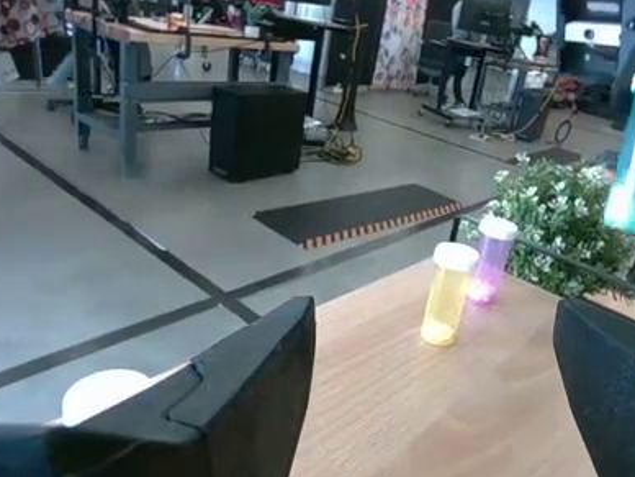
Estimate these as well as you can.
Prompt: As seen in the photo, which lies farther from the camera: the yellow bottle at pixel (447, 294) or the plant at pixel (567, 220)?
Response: the plant

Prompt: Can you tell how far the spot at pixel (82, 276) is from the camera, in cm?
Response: 223.5 cm

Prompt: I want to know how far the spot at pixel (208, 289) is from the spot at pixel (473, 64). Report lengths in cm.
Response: 463.5 cm

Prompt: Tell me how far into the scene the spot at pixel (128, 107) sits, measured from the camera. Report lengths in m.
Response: 3.290 m

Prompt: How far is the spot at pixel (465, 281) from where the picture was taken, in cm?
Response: 31.2 cm

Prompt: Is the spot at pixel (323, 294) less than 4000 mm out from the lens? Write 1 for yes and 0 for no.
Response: 1

